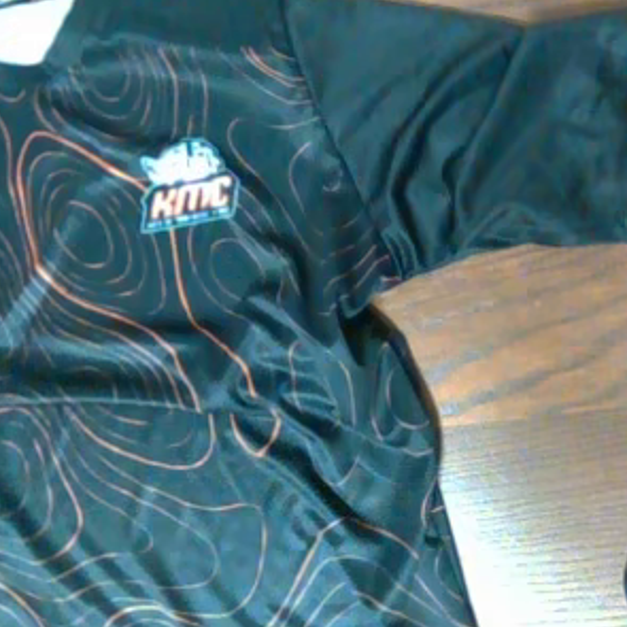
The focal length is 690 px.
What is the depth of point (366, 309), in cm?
40.3
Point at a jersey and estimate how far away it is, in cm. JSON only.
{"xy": [60, 253], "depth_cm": 47.4}
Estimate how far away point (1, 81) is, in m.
0.490
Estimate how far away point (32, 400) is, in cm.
48.0
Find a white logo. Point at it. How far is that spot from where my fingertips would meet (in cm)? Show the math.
Where the fingertips would meet: at (281, 570), depth ≈ 9.5 cm
White logo: at (192, 192), depth ≈ 44.1 cm
Forward = object depth − fingertip depth = 44.1 − 9.5 = 34.6 cm
Right of the fingertips ≈ -5.8 cm
Down from the fingertips ≈ -11.5 cm
Straight-line distance = √(forward² + right² + down²) = √(34.6² + (-5.8)² + (-11.5)²) = 36.9 cm
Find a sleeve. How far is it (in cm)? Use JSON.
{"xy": [513, 128], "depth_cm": 36.9}
